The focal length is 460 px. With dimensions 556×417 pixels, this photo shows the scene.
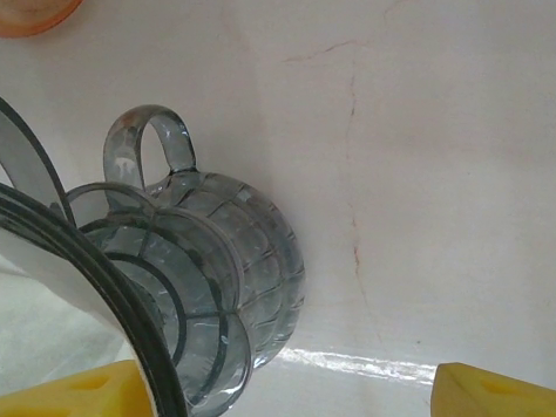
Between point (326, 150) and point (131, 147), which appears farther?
point (326, 150)

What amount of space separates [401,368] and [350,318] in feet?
0.125

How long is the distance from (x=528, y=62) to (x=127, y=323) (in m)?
0.224

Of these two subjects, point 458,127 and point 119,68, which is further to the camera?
point 119,68

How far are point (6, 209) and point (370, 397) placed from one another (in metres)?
0.216

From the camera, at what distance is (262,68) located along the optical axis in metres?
0.245

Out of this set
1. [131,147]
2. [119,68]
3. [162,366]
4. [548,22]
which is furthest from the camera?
[119,68]

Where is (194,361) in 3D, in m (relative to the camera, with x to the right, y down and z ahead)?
(-0.029, 0.053, 0.158)

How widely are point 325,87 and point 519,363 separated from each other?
174 mm

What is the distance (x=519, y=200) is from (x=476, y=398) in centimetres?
18.0

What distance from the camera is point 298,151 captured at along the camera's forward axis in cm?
24.4

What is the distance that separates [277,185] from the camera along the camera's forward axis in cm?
24.8

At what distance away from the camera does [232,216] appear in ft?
0.672

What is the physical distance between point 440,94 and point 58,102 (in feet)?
0.693

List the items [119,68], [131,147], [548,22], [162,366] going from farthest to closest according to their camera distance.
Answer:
[119,68]
[548,22]
[131,147]
[162,366]

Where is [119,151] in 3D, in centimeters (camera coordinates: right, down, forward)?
(-6.0, -2.2, 17.7)

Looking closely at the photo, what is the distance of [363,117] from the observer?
23.7 cm

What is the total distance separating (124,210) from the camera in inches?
6.53

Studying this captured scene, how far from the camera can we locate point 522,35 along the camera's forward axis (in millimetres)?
222

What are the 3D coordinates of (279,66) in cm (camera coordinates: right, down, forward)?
(0.1, -7.5, 24.4)

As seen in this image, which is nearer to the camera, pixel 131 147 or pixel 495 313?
pixel 131 147

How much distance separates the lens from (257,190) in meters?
0.236

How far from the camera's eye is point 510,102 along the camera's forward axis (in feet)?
0.735
